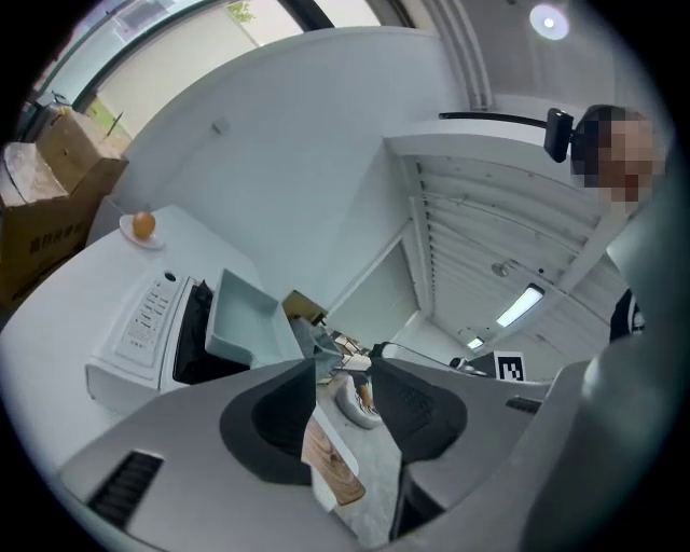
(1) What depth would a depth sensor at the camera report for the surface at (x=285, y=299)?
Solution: 1.53 metres
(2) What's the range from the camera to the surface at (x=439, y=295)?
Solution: 3.89 metres
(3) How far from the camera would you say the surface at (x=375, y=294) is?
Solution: 2.91 metres
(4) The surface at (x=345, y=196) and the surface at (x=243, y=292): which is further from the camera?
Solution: The surface at (x=345, y=196)
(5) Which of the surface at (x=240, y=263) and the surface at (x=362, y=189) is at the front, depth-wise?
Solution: The surface at (x=240, y=263)
